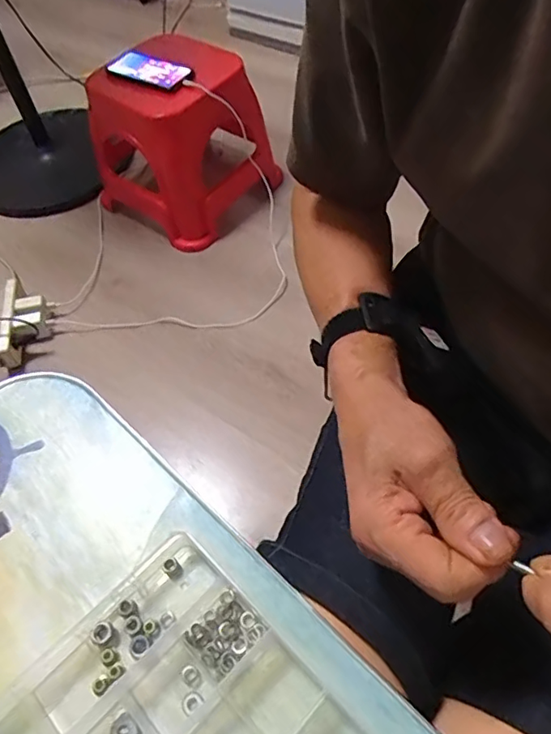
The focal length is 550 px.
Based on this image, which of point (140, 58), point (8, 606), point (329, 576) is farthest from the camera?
point (140, 58)

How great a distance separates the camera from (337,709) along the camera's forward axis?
23.4 cm

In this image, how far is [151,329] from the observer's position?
1.03 metres

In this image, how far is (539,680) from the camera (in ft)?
0.98

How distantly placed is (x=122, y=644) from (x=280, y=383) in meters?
0.69

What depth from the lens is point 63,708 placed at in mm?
242

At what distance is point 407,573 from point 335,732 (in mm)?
72

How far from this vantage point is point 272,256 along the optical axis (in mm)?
1068

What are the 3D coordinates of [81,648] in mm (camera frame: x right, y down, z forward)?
(-90, 131, 255)

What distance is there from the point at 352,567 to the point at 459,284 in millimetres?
191

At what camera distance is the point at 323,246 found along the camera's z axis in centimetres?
39.2

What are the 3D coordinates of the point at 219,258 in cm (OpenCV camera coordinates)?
(-11.2, -21.7, 110.2)

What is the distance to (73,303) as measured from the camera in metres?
1.05

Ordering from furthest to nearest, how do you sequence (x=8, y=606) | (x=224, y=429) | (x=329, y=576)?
(x=224, y=429), (x=329, y=576), (x=8, y=606)

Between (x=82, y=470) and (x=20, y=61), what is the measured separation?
1274mm

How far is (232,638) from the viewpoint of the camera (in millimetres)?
249

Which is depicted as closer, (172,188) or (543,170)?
(543,170)

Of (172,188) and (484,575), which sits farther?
(172,188)

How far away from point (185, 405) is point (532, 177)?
0.75m

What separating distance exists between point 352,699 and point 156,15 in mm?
2037

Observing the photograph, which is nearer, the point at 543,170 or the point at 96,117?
the point at 543,170

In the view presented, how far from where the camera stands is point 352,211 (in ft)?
1.28

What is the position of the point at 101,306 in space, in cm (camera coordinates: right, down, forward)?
(-33.4, -11.6, 105.4)
